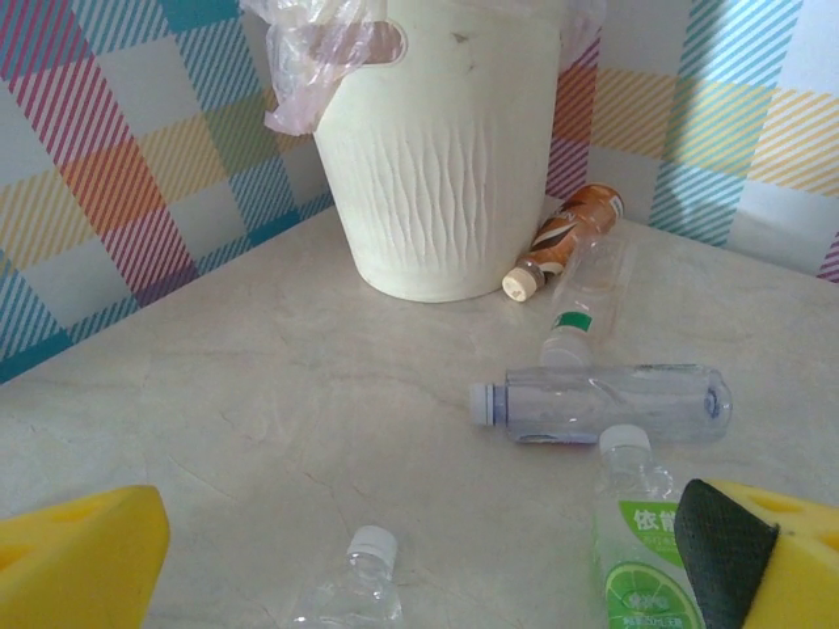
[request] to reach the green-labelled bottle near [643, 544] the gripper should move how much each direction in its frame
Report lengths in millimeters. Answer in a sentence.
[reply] Relative to the gripper's fingertips, the green-labelled bottle near [643, 544] is positioned 122 millimetres to the right, 161 millimetres down and 126 millimetres forward.
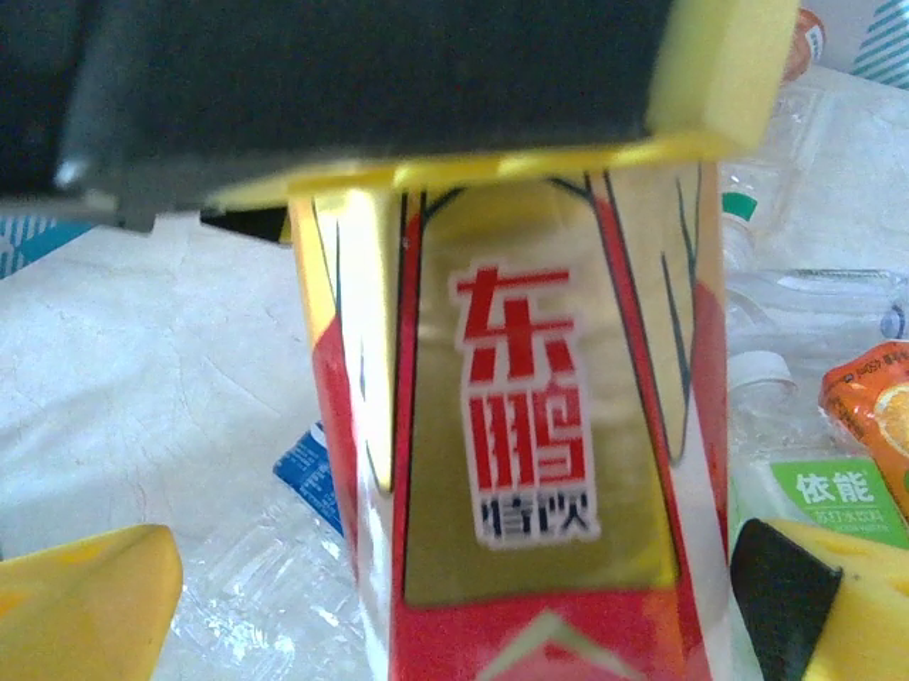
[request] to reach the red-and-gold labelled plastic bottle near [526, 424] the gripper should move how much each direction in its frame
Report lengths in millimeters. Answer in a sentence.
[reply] Relative to the gripper's fingertips, the red-and-gold labelled plastic bottle near [526, 424] is positioned 8 millimetres to the right, 33 millimetres up and 11 millimetres back.
